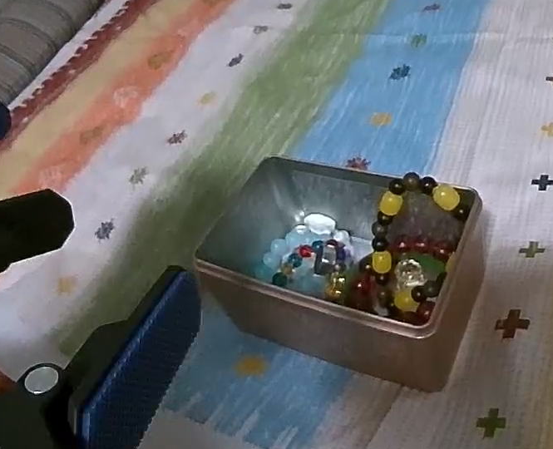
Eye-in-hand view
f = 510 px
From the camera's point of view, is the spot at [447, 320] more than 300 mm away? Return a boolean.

False

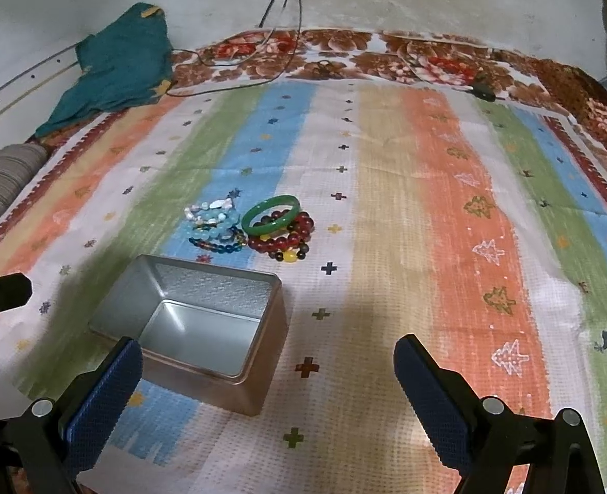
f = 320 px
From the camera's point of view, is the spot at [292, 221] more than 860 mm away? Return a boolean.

False

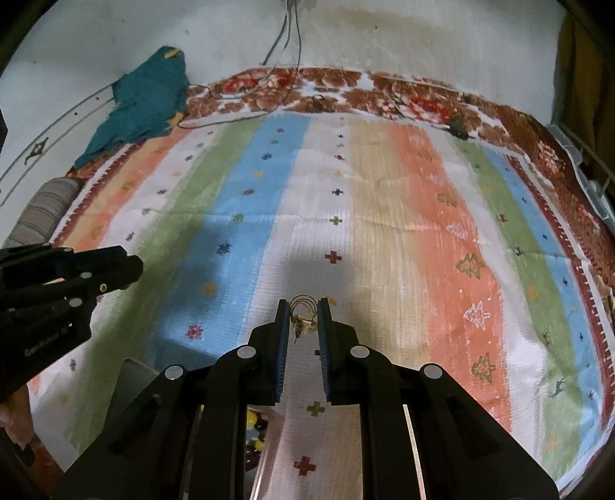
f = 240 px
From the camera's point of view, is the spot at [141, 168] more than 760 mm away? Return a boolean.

False

